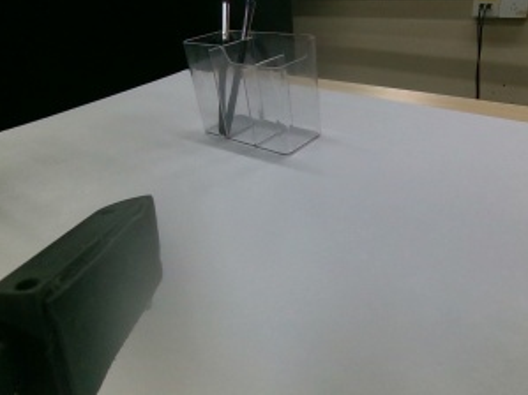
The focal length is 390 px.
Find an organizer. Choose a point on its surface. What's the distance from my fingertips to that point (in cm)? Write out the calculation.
Where the fingertips would meet: at (340, 205), depth ≈ 11.2 cm
Organizer: at (255, 78), depth ≈ 34.1 cm
Forward = object depth − fingertip depth = 34.1 − 11.2 = 22.9 cm
Right of the fingertips ≈ -5.8 cm
Down from the fingertips ≈ -9.9 cm
Straight-line distance = √(forward² + right² + down²) = √(22.9² + (-5.8)² + (-9.9)²) = 25.6 cm
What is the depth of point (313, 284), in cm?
22.5
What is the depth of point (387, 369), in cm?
17.7
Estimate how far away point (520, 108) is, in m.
0.473
